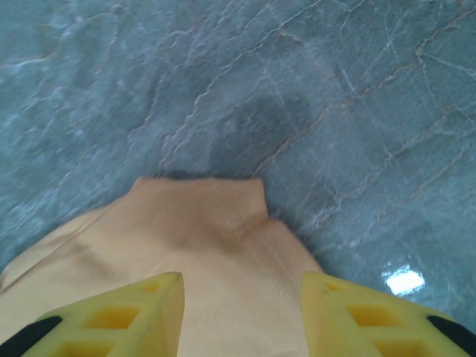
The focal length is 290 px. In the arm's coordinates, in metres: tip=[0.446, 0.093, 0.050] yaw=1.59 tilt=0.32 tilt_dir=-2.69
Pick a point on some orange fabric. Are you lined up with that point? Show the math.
Orange fabric: pixel (208, 238)
Where the gripper would land: (250, 253)
Error right in the picture ≈ -0.017 m
Error up in the picture ≈ 0.005 m
Picture right, in the arm's axes = (cos(yaw), sin(yaw)) = (cos(1.59), sin(1.59)) = (-0.019, 1.000)
Picture up, in the arm's axes = (-sin(yaw), cos(yaw)) = (-1.000, -0.019)
Move = error right × picture right + error up × picture up = -0.017 × (-0.019, 1.000) + 0.005 × (-1.000, -0.019) = (-0.005, -0.017) m
New position = tip + move = (0.446, 0.093) + (-0.005, -0.017) = (0.441, 0.076) m
Length of the move = √((-0.005)² + (-0.017)²) = 0.018 m
Lined up (within 0.02 m)? 0.018 < 0.02, so yes
